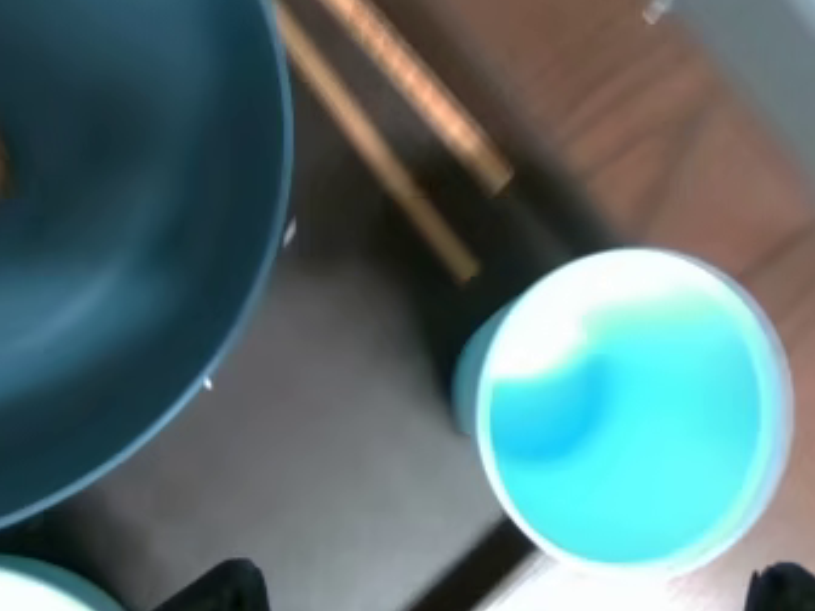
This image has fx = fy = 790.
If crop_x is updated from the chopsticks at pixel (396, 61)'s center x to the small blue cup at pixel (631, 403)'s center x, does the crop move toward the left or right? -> Right.
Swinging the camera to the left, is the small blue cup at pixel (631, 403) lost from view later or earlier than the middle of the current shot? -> Earlier.
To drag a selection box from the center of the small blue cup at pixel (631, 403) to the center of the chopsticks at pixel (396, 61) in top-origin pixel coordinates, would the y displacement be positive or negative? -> Negative.
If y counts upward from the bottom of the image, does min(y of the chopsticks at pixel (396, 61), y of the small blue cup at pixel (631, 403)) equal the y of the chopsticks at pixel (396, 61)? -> No.
